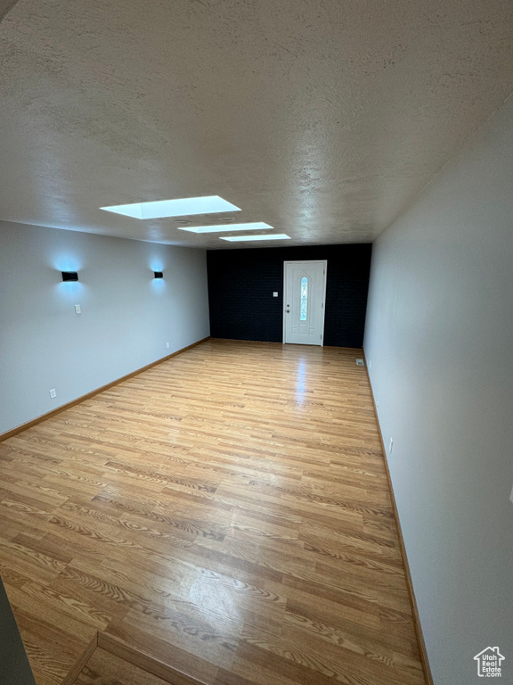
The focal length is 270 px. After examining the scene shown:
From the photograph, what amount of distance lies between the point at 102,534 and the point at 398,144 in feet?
9.29

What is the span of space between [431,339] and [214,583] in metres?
1.86

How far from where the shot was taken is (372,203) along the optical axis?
223cm

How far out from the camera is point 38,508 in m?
2.08

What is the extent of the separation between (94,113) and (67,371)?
11.5 ft

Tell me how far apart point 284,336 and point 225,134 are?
222 inches

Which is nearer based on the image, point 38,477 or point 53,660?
point 53,660

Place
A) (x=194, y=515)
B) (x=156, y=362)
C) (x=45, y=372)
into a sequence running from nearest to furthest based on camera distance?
(x=194, y=515), (x=45, y=372), (x=156, y=362)

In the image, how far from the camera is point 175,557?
172cm

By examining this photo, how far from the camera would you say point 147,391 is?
4.18 m

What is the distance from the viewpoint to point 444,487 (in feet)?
3.90

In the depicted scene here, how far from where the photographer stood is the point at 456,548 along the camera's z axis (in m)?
1.04

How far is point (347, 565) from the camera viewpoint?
1.67 m

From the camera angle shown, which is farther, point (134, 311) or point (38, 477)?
point (134, 311)

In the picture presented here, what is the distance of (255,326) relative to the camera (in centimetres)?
675

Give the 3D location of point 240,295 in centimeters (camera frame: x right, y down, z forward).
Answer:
(-38, -114, 663)

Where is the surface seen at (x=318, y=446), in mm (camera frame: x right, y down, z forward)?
(638, 1070, 2803)

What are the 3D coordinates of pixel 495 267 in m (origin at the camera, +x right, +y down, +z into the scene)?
(0.79, -0.25, 0.90)

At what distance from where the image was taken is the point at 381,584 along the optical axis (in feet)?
5.15

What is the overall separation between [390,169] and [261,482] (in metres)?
2.40

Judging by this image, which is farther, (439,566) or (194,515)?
(194,515)

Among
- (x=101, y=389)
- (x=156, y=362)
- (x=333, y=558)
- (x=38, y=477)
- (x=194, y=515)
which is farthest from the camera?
(x=156, y=362)

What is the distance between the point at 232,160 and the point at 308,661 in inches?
94.0
